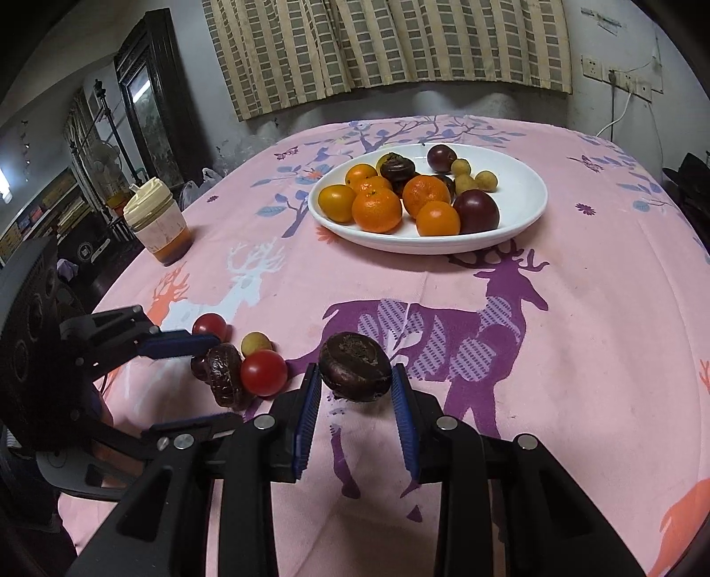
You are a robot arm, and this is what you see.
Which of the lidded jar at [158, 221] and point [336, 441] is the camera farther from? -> The lidded jar at [158, 221].
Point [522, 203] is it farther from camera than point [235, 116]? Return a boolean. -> False
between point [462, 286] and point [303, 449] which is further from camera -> Point [462, 286].
